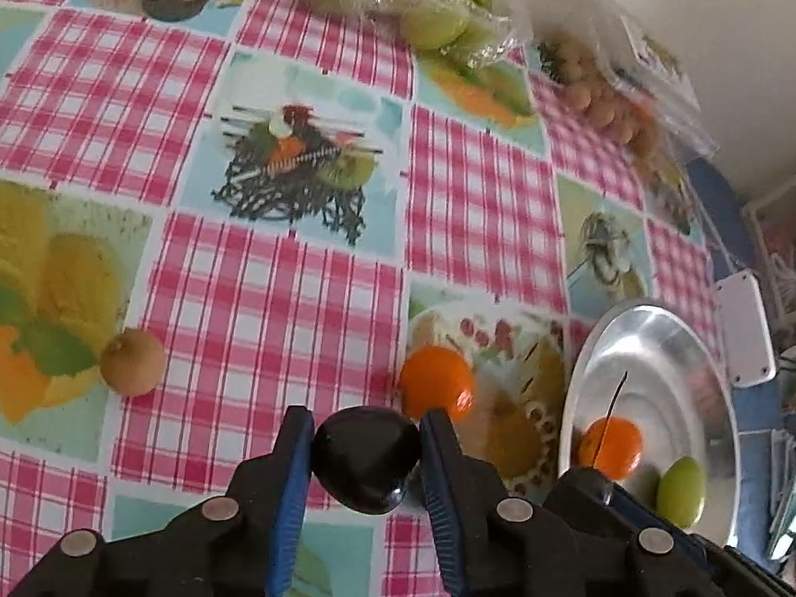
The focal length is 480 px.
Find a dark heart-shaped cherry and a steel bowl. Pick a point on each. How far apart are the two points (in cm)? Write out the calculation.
Dark heart-shaped cherry: at (367, 450), depth ≈ 11.3 cm
Steel bowl: at (676, 393), depth ≈ 31.3 cm
Difference in the image plane ≈ 25.3 cm
Depth difference = 31.3 − 11.3 = 20.0 cm
Distance = √(difference in the image plane² + depth difference²) = √(25.3² + 20.0²) = 32.3 cm
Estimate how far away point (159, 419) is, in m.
0.18
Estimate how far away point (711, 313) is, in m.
0.39
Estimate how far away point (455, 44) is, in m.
0.31
